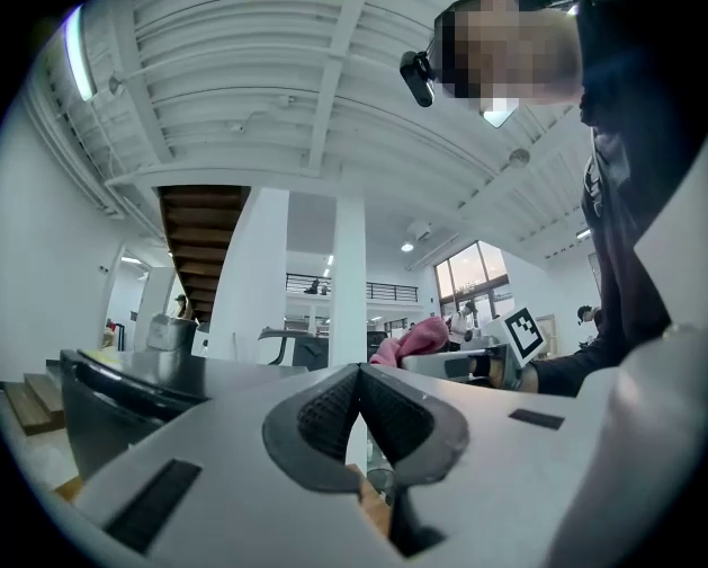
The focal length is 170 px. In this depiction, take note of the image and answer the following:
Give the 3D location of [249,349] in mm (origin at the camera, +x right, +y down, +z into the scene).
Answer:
(-1143, 726, 1632)

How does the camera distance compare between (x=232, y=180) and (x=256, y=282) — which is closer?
(x=232, y=180)

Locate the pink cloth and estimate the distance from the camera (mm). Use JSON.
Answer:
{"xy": [411, 340], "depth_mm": 190}

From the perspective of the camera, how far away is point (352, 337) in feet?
3.505

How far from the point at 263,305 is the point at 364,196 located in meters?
2.002

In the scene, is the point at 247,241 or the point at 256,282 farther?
the point at 256,282

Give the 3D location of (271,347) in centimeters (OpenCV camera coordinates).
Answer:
(-71.5, 55.7, 135.6)

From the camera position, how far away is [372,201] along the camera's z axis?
1.713m

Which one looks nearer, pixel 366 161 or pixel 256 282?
pixel 366 161

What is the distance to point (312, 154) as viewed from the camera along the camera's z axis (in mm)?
1257

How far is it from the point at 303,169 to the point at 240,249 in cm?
92.3

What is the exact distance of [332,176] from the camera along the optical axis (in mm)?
1509

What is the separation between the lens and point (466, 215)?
1994 mm

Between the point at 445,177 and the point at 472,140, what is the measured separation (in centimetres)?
52.5

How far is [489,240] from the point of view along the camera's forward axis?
2.272 m

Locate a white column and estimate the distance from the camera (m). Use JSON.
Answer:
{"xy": [349, 280], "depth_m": 1.187}

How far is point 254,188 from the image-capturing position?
1.459 m

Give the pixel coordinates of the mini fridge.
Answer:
(110, 397)

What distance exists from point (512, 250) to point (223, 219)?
4.645 meters

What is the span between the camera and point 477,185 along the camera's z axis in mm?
1624
